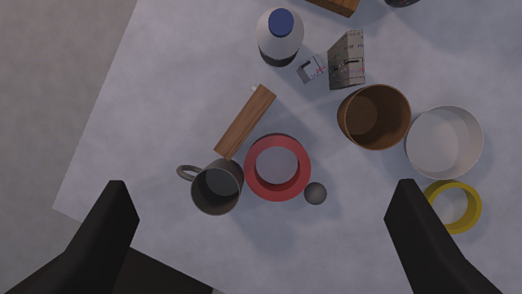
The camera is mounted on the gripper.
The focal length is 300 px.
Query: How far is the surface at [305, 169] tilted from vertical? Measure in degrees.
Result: 90
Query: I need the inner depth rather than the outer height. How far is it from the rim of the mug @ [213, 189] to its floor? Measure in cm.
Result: 9
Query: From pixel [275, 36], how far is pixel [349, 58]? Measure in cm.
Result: 10
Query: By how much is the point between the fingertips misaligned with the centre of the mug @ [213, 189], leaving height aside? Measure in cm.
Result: 13
